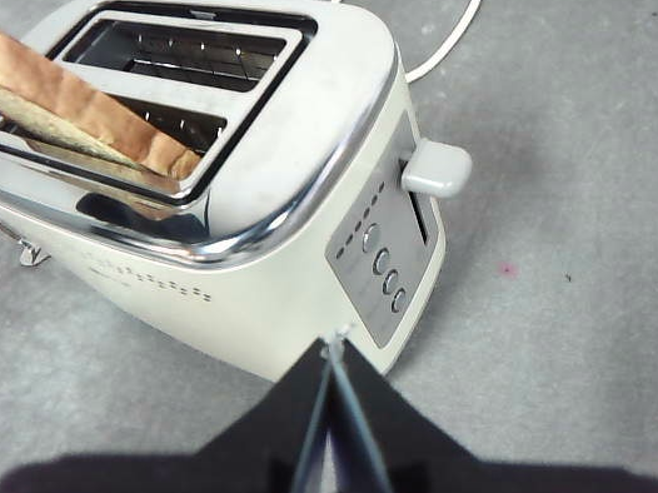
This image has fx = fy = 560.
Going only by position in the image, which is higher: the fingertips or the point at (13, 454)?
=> the fingertips
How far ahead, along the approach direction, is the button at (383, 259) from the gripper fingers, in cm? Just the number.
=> 13.6
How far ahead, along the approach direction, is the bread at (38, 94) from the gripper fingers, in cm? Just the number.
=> 9.2
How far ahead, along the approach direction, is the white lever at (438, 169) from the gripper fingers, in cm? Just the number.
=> 13.6
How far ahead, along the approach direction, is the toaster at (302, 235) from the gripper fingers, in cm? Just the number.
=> 8.8
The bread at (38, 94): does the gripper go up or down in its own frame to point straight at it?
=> up
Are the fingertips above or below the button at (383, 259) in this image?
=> below
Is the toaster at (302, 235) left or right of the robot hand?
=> left
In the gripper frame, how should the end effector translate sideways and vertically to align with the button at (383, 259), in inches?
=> right 0.8 / down 1.4
